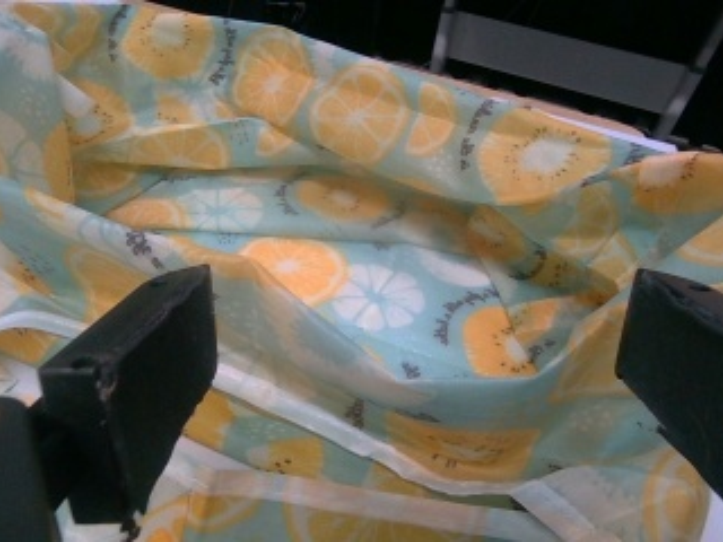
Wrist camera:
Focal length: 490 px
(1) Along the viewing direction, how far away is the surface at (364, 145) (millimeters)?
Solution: 222
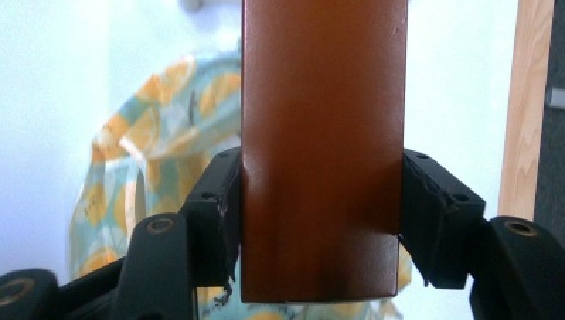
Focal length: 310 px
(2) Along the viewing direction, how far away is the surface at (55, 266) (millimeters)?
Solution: 236
